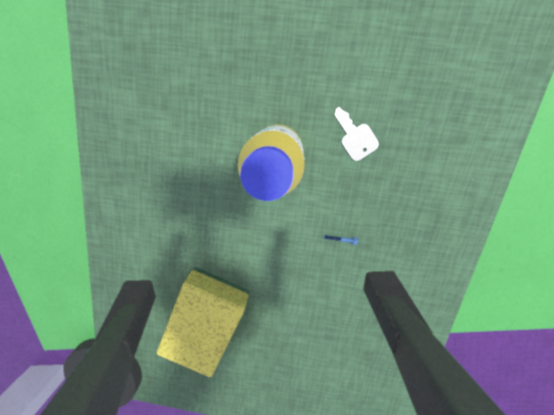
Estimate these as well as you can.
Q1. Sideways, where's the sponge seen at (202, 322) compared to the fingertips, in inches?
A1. Left by 1.9 in.

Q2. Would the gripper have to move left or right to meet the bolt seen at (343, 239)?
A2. Right.

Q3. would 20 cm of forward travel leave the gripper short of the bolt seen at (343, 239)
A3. Nope.

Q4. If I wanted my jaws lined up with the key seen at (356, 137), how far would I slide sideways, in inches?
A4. Right by 3.3 in.

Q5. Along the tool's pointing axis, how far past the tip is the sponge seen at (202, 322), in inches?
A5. 5.3 in.

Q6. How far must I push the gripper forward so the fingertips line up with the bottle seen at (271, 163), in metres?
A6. 0.087 m.

